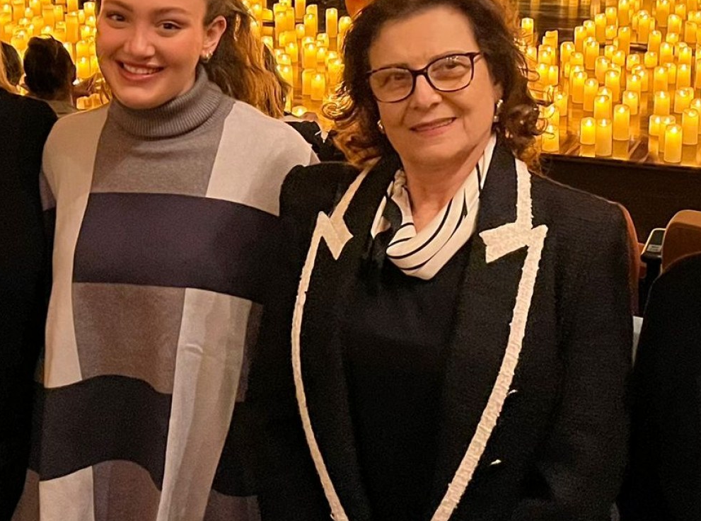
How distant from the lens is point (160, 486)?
1957mm

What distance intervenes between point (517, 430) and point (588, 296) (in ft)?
0.62

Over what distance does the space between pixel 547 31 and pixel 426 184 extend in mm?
4628

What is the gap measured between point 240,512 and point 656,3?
5.41 metres

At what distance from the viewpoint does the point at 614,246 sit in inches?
68.1

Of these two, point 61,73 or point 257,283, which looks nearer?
point 257,283

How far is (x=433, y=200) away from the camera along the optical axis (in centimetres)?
179

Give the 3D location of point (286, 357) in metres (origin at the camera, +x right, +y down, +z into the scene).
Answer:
(-0.08, 0.13, 1.83)

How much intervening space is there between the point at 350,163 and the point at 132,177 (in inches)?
12.1

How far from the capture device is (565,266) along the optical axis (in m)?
1.72

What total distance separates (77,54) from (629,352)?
4.29 m

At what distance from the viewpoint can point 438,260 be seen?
1.73 meters

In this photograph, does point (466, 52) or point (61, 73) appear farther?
point (61, 73)

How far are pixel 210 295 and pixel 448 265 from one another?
1.15 ft

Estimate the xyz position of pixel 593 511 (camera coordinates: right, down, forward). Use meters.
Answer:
(0.31, 0.32, 1.74)

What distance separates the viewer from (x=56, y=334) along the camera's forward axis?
6.27 ft

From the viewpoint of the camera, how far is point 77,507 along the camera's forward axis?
1.97 metres

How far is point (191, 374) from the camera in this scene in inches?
74.9

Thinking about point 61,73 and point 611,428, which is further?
point 61,73

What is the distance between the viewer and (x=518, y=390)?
1.72m

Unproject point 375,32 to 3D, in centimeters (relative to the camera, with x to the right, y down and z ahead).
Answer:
(3, -30, 179)
